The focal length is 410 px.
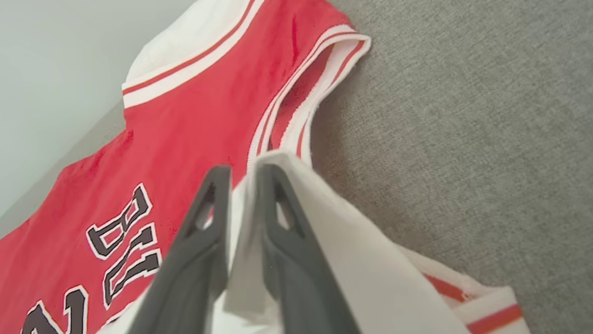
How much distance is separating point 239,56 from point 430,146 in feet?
0.377

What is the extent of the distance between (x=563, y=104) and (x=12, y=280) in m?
0.370

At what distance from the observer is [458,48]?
0.496ft

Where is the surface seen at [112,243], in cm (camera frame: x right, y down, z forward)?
(-10.6, 4.4, 23.2)

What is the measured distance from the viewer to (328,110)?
17.7 cm

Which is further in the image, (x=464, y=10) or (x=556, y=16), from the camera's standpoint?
(x=464, y=10)

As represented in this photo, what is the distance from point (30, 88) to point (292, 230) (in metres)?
0.543

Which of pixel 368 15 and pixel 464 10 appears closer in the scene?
pixel 464 10

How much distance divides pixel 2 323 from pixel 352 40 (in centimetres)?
31.8

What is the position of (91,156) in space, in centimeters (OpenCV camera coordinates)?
(-15.5, -0.8, 30.0)

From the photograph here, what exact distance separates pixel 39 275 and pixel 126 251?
11.3 centimetres

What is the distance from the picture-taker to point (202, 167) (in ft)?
0.651

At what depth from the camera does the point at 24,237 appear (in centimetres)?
32.4

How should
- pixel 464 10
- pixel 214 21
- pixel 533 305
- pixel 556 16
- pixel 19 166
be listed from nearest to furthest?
pixel 533 305, pixel 556 16, pixel 464 10, pixel 214 21, pixel 19 166

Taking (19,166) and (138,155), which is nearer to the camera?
(138,155)

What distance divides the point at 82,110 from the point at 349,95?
1.587 ft

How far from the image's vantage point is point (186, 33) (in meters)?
0.251

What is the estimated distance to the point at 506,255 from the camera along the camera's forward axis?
0.398 feet

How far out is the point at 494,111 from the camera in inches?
5.34

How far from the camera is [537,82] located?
0.430 ft

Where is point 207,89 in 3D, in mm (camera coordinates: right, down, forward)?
(-49, -42, 220)

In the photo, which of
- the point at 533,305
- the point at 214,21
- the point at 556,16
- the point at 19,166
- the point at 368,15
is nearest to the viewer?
the point at 533,305

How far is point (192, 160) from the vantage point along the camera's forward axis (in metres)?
0.208
